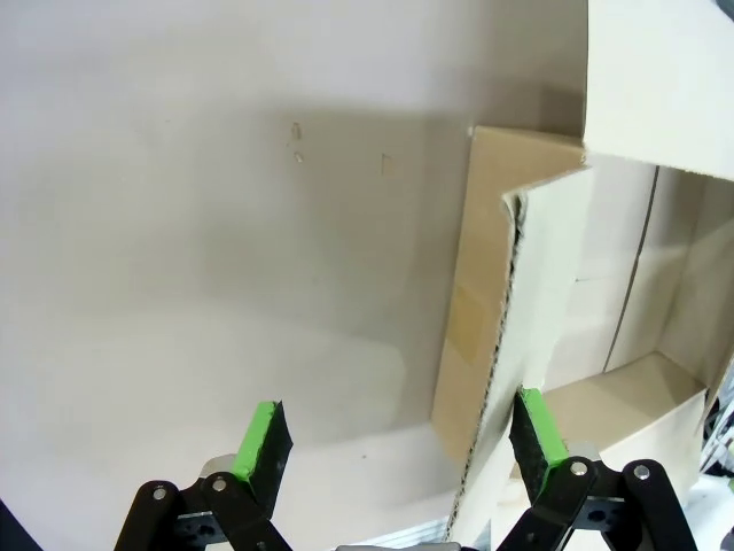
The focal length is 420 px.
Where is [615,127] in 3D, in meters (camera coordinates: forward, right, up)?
(0.171, 0.123, 0.076)

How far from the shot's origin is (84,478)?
26.6cm

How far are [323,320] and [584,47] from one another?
0.283m

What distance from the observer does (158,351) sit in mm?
247

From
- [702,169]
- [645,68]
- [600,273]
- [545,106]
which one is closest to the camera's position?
[645,68]

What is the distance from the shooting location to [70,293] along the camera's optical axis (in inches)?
8.31

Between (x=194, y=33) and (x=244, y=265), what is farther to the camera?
(x=244, y=265)

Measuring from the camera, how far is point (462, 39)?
22.6 cm

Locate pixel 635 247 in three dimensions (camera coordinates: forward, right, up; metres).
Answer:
(0.356, 0.269, 0.034)

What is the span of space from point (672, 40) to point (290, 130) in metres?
0.232

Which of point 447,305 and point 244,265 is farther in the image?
point 447,305

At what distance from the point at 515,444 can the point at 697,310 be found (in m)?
0.438

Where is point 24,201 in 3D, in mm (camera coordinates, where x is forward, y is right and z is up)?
(180, -199, 47)

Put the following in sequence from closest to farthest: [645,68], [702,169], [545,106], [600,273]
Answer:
[645,68], [702,169], [545,106], [600,273]

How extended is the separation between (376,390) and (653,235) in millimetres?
320

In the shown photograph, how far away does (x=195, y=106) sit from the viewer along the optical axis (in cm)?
19.7

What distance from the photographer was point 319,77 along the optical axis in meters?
0.212

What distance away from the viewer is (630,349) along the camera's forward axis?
423 mm

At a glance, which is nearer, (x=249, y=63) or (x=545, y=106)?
(x=249, y=63)

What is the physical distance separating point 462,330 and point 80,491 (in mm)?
353

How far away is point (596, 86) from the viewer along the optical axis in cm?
15.9

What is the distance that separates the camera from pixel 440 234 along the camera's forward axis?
279 millimetres

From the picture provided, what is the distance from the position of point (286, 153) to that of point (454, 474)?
14.27 inches
